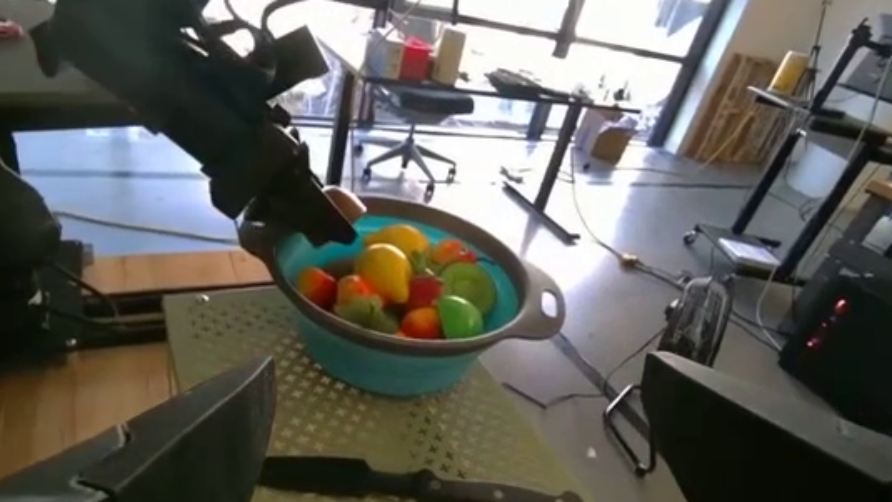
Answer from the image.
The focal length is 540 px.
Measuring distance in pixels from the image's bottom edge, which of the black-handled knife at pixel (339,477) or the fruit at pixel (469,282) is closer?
the black-handled knife
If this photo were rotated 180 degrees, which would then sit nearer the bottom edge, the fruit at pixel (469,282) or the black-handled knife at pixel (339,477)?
the fruit
